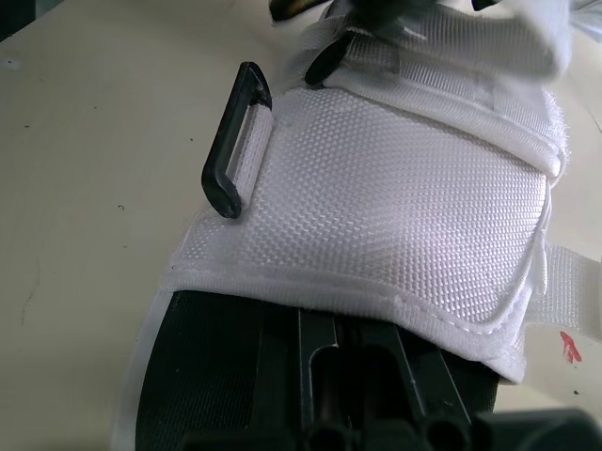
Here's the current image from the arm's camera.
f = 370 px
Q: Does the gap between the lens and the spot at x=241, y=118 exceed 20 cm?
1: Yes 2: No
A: 2
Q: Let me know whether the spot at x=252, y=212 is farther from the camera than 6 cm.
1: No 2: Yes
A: 2
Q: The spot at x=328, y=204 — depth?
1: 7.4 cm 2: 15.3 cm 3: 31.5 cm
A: 1
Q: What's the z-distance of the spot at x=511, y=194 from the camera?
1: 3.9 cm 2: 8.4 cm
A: 2
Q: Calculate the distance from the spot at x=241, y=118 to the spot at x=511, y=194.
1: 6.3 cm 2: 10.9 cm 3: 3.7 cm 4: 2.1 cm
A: 1
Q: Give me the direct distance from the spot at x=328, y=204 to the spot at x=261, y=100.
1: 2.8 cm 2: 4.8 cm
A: 1
